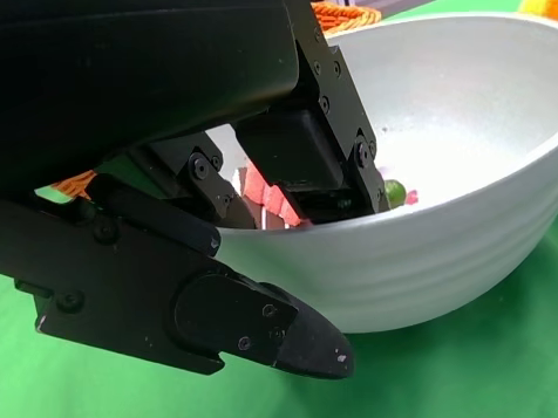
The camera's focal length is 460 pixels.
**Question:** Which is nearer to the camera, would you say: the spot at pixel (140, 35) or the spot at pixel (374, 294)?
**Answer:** The spot at pixel (140, 35).

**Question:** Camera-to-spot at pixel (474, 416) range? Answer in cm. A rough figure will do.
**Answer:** About 17 centimetres.

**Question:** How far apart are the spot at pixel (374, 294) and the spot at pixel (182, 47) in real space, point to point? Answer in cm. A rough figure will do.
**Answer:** About 11 centimetres.

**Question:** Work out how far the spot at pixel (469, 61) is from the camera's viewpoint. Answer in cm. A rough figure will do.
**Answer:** About 23 centimetres.

